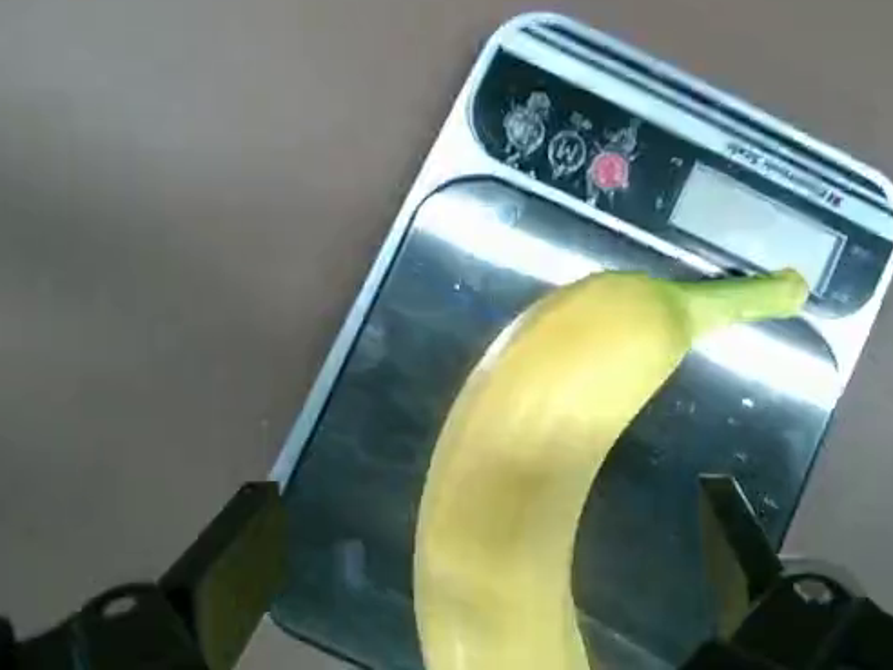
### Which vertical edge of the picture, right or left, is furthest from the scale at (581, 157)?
left

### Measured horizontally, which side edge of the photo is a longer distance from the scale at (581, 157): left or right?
left

